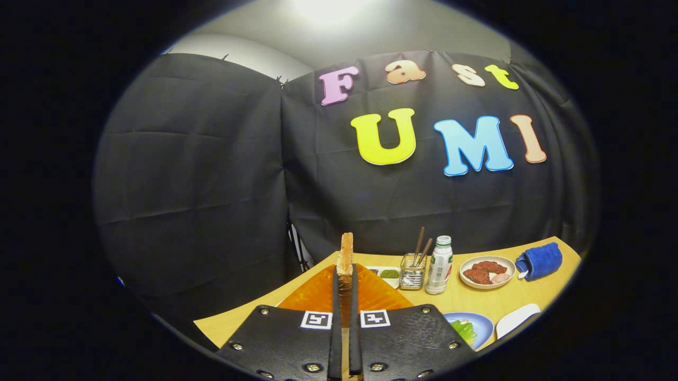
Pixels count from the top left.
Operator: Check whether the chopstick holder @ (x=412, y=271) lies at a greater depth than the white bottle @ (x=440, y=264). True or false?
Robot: True.
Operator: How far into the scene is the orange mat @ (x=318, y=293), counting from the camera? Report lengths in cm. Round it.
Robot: About 9cm.
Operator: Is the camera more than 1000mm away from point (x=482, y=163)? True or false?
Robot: False.
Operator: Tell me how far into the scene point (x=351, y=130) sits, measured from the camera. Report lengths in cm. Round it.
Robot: About 86cm.
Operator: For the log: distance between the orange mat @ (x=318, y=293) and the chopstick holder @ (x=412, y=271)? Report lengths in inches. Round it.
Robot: About 17in.
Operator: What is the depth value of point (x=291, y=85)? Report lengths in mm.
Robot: About 989mm.
